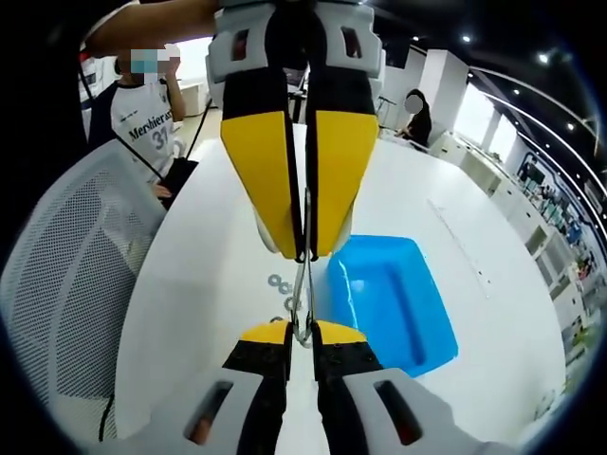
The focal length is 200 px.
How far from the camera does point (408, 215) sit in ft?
1.246

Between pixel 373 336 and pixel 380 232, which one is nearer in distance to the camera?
pixel 373 336

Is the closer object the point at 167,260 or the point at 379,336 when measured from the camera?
the point at 379,336

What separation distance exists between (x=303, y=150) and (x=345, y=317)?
45.8 centimetres

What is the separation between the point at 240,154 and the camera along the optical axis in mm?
54

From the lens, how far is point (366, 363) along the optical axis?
6.3 cm

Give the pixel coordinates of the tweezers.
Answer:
(304, 285)

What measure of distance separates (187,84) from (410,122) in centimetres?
407.7

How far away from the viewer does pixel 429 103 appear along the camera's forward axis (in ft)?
9.587

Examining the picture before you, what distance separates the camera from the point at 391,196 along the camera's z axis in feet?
1.380

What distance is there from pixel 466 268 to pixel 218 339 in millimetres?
428

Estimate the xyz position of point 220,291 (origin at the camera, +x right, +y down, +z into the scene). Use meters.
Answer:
(-0.098, 0.069, 0.207)

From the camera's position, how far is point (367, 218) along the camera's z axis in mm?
347

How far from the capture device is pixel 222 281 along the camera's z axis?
0.712 feet

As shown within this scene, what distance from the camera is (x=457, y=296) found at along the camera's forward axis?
251 millimetres

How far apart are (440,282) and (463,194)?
51.1cm

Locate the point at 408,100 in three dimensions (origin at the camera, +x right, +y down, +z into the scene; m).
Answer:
(1.161, -1.492, 1.702)

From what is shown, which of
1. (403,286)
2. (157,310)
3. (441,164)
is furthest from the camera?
(441,164)
